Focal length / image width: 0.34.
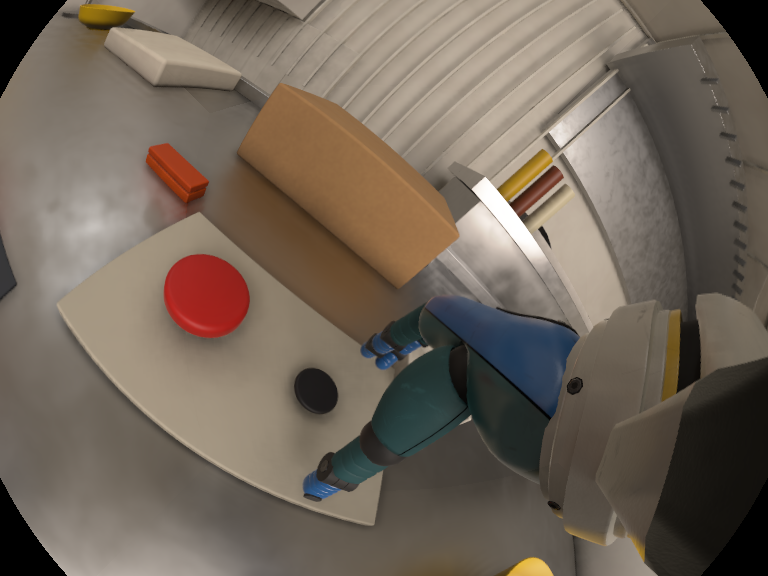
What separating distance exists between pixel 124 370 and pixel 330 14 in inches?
66.24

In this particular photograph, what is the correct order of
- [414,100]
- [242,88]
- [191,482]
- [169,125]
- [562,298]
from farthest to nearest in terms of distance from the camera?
[414,100], [562,298], [242,88], [169,125], [191,482]

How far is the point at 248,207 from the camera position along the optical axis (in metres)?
0.270

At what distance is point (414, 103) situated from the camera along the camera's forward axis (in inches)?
41.85

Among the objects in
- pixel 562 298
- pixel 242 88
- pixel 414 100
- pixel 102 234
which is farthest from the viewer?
pixel 414 100

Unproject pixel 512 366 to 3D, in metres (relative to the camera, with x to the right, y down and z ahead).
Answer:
(0.034, 0.021, 0.060)

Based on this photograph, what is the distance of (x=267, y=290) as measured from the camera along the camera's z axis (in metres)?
0.207

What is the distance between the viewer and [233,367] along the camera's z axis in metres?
0.145

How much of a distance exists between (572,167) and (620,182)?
15.19 inches

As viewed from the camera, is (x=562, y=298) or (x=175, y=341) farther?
(x=562, y=298)

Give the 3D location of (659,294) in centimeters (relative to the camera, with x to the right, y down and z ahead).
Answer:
(226.7, 5.3, 124.7)

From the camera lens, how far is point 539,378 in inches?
2.04

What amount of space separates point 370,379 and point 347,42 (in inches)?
60.32

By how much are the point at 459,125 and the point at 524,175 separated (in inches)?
28.42

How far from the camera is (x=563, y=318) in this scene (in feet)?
2.487

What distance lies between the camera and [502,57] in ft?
2.756

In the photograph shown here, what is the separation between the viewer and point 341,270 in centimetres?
32.9

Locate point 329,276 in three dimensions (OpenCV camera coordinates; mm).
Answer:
(-65, -14, 303)

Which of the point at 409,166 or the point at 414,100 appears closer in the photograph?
the point at 409,166

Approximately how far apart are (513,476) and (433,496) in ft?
0.685

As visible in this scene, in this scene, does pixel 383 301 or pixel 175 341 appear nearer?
pixel 175 341

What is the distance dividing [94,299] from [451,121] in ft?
4.631

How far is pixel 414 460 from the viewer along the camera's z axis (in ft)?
0.689
